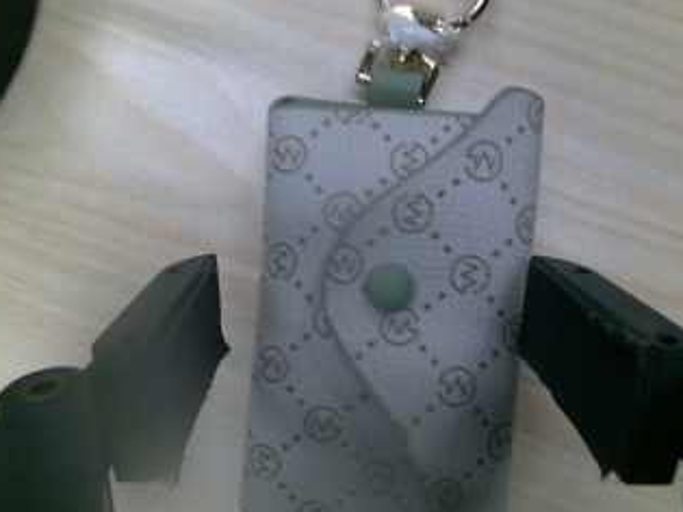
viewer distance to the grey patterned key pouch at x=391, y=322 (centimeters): 10.1
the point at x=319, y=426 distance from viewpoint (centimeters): 10.9
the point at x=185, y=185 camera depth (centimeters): 12.9
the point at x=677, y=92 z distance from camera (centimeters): 12.1
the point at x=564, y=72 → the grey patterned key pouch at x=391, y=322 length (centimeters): 8.0
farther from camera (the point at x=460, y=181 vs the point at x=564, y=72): point at x=564, y=72
